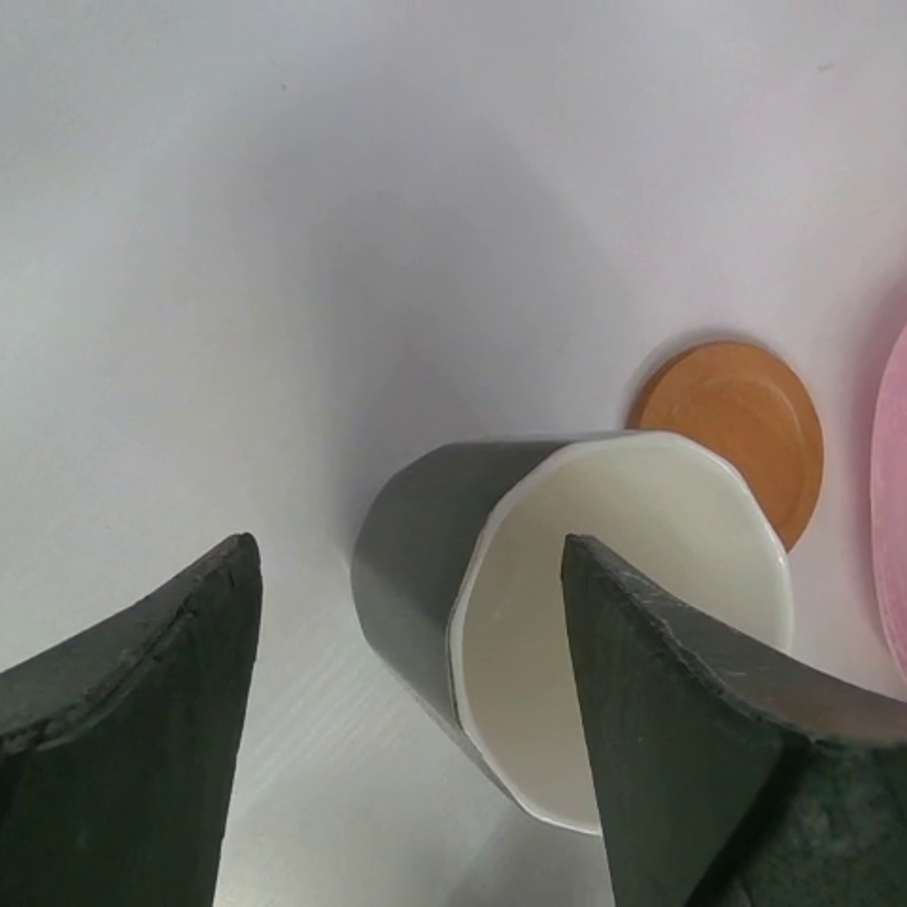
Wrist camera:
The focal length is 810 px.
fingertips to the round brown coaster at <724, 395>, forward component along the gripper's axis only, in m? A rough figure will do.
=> Looks like 0.13 meters.
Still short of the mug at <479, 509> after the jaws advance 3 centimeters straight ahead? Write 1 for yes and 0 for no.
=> 0
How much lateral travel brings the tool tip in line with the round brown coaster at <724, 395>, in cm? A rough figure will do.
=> 12 centimeters right or so.
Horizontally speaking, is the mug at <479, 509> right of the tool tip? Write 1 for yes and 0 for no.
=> 1
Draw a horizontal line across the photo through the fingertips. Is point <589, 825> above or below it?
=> In the photo, point <589, 825> is below the fingertips.
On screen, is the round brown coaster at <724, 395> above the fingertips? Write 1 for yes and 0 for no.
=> 1.
